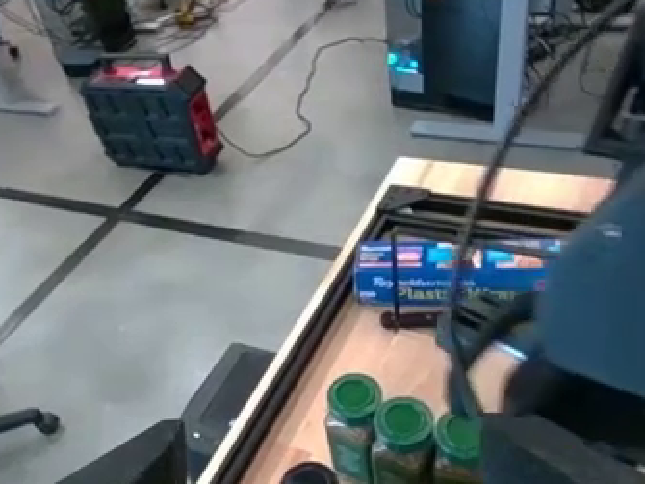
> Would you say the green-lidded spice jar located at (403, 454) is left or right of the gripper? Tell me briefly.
Right, judging by the image.
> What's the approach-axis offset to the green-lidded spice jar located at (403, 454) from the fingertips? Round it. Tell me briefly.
Still 32 cm.
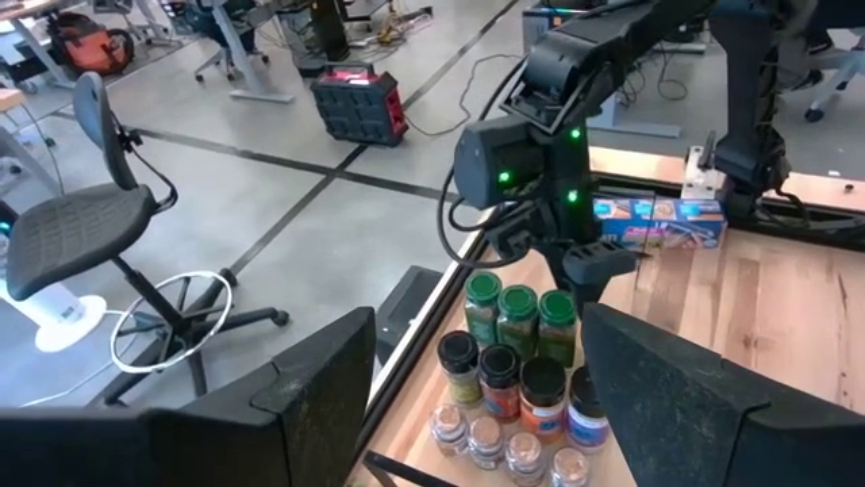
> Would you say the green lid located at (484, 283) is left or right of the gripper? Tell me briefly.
Right, judging by the image.
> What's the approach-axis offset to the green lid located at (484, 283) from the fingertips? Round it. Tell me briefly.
Still 38 cm.
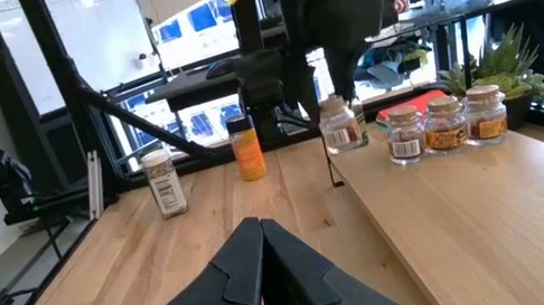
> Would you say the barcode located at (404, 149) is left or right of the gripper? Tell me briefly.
Right, judging by the image.
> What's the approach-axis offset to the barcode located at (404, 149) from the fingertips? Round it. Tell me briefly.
Still 30 cm.
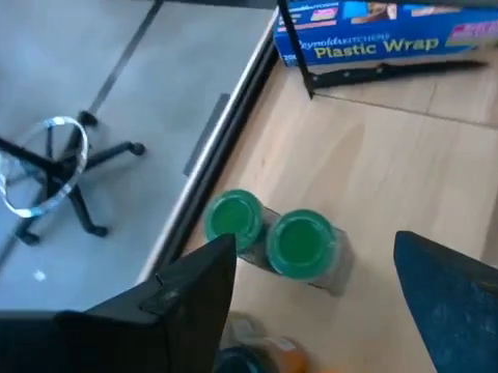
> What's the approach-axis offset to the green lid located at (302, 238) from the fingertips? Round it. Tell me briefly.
Still 9 cm.
